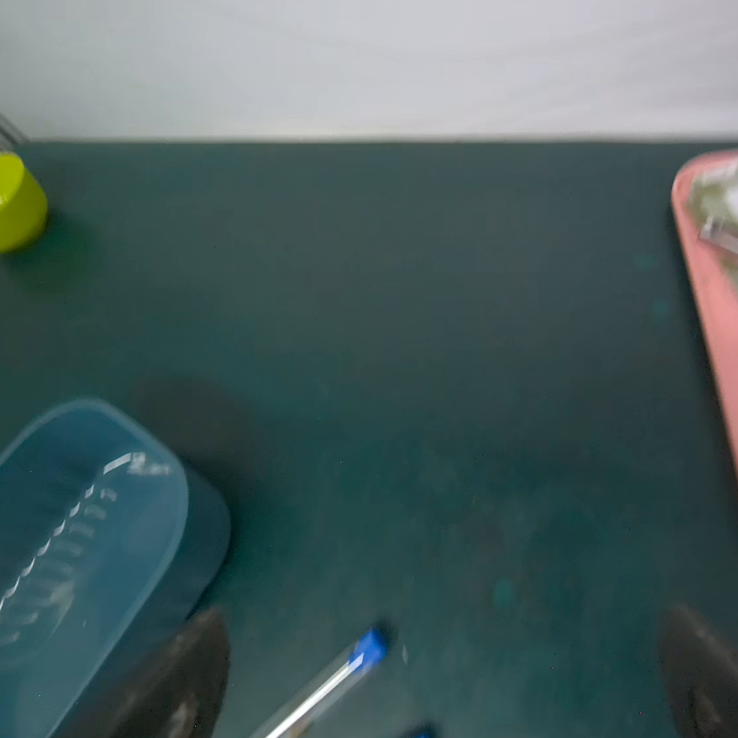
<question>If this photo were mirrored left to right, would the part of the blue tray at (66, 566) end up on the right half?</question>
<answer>yes</answer>
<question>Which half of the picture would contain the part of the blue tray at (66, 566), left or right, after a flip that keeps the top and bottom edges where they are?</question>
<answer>right</answer>
